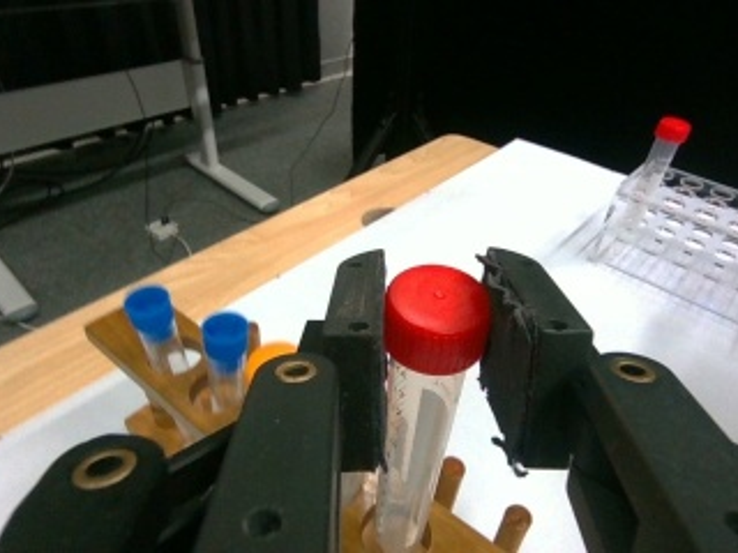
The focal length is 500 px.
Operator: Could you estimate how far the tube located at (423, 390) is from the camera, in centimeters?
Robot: 9.6 centimeters
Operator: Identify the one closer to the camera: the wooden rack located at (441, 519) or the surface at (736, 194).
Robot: The wooden rack located at (441, 519)
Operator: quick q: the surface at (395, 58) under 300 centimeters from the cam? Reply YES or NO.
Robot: YES
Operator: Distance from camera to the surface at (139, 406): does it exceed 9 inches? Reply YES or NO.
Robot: YES
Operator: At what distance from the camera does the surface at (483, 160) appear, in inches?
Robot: 23.2 inches
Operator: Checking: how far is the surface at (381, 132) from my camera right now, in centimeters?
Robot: 157.1 centimeters
